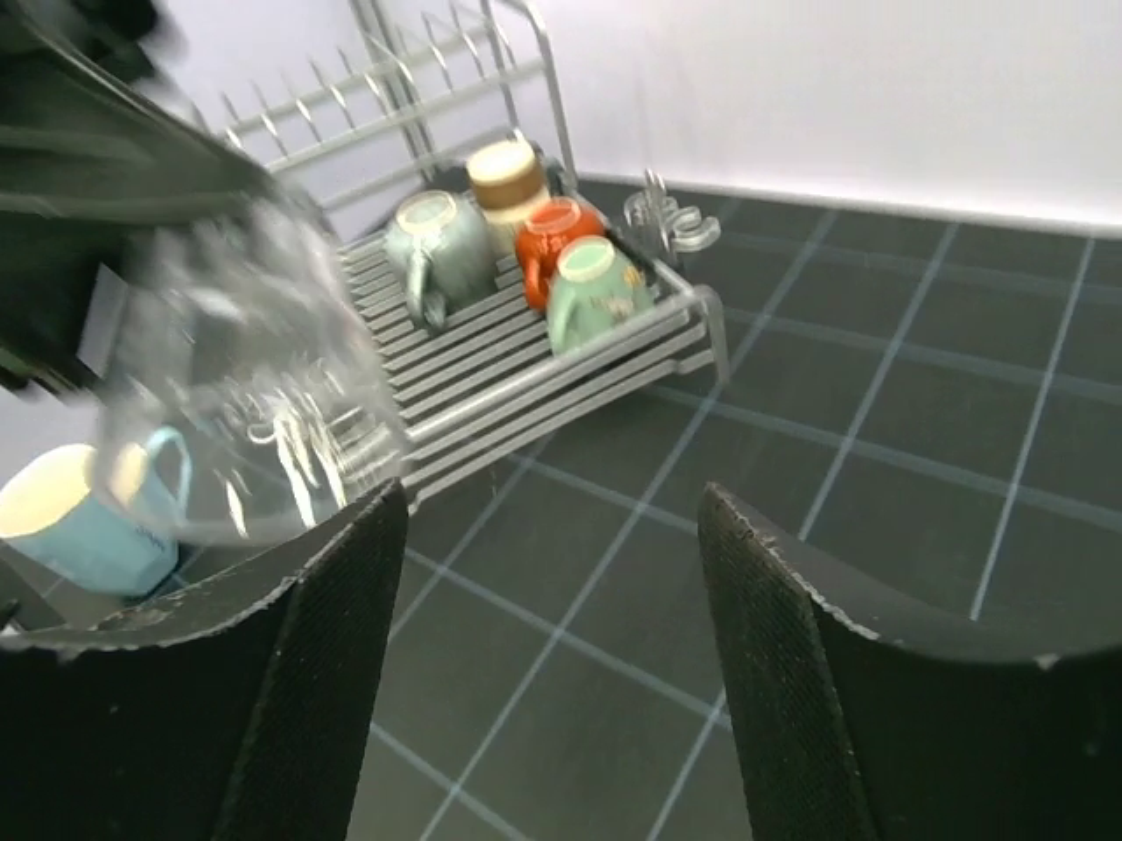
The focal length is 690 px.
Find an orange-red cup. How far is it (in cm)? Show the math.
Position in the image: (563, 219)
Edges: (524, 278), (582, 204)
Size in pixels = sqrt((582 - 524)**2 + (278 - 204)**2) = 94 px
Real size ~ 8.3 cm
Distance from the camera = focal length * real size / size in pixels = 690 * 8.3 / 94 = 60.9 cm
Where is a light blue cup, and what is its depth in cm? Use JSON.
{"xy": [53, 521], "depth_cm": 46.0}
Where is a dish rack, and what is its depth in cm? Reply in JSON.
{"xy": [509, 402], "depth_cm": 49.2}
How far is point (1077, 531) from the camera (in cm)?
40.5
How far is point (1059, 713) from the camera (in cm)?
4.7
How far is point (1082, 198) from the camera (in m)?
0.578
